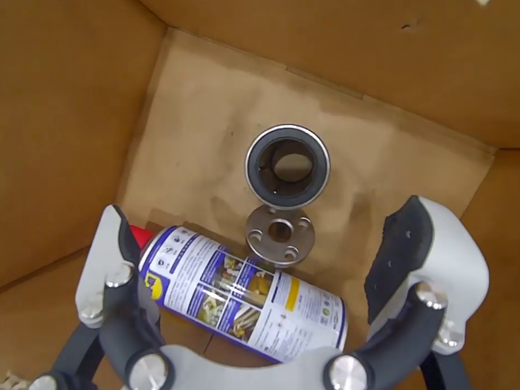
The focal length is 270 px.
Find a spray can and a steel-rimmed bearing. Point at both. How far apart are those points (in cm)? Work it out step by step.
Spray can: pixel (247, 297), depth: about 18.8 cm
Steel-rimmed bearing: pixel (287, 164), depth: about 21.2 cm
Offset in the image plane: about 10.2 cm
Depth offset = 21.2 - 18.8 = 2.4 cm
Total distance = sqrt(offset in the image plane^2 + depth offset^2) = sqrt(10.2^2 + 2.4^2) = 10.5 cm
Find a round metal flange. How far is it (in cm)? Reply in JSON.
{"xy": [280, 239], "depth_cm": 20.8}
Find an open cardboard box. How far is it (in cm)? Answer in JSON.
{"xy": [27, 133], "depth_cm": 14.9}
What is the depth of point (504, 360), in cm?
12.3
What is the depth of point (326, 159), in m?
0.154
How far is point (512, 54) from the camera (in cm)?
8.3
